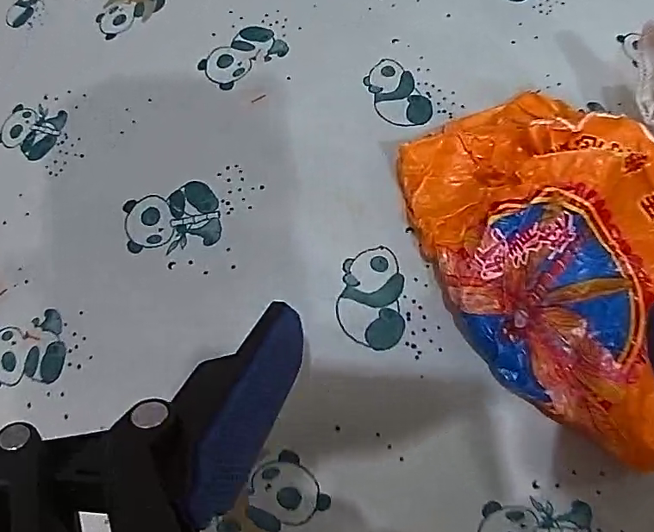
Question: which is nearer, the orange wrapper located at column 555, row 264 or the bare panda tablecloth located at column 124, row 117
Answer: the orange wrapper

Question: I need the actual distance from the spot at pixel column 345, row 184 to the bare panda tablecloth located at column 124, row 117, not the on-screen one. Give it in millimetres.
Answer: 92mm

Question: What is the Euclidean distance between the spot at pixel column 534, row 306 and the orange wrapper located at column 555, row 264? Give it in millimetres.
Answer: 15mm

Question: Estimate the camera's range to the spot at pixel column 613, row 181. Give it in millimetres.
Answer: 145mm

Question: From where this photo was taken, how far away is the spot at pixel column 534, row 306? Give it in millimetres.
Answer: 148mm

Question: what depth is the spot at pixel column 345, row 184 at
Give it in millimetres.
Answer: 178mm

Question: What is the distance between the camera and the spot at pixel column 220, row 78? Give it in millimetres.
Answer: 196mm

